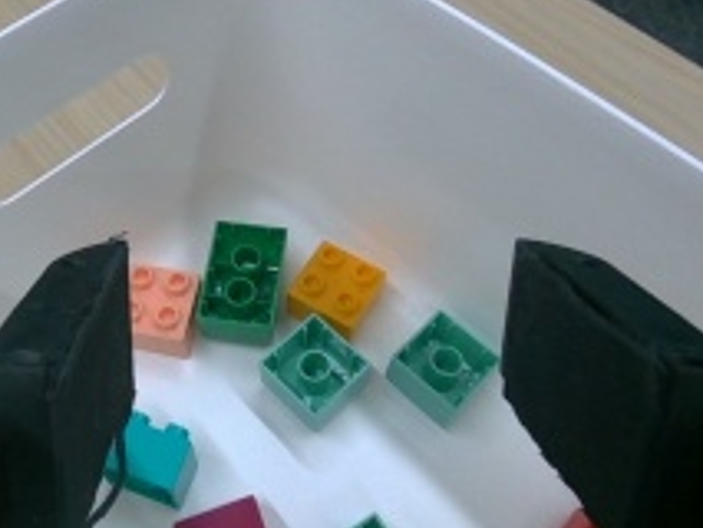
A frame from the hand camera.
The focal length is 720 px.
The range from the camera to the spot at pixel (674, 24) is 53.7 in.
The picture puts the spot at pixel (239, 156) at a depth of 12.5 in.
The camera sees the spot at pixel (21, 107) at a depth of 8.5 in.
The camera's distance to the spot at pixel (288, 193) is greater than its distance to the spot at pixel (21, 341) by 10.3 in.
The distance separating the spot at pixel (21, 107) and the spot at pixel (160, 127) is roughly 2.6 in.
The distance from the camera to the spot at pixel (529, 443) is 11.6 in.
